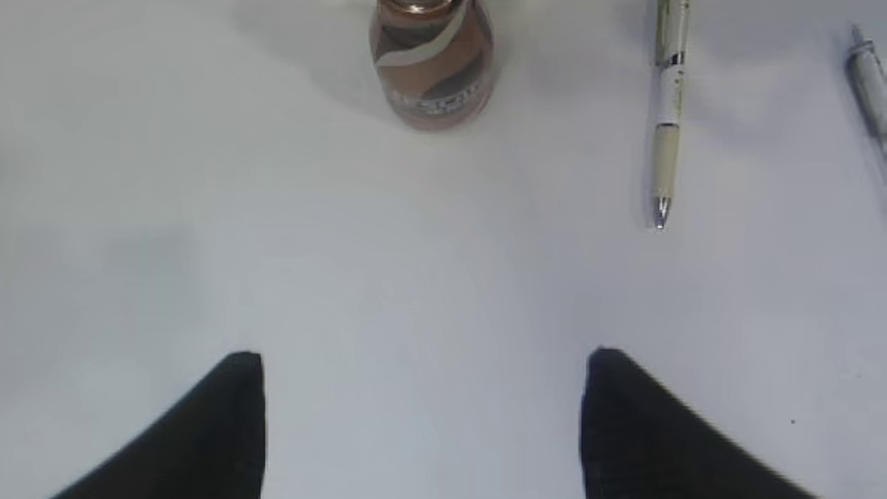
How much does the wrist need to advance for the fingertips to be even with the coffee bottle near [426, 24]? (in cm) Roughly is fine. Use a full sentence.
Along where the gripper points, the separation between its tips and the coffee bottle near [426, 24] is 19 centimetres.
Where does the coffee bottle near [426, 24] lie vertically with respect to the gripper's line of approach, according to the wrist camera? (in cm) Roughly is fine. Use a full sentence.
The up/down offset of the coffee bottle near [426, 24] from the tool axis, in the gripper's own frame, is 4 centimetres up.
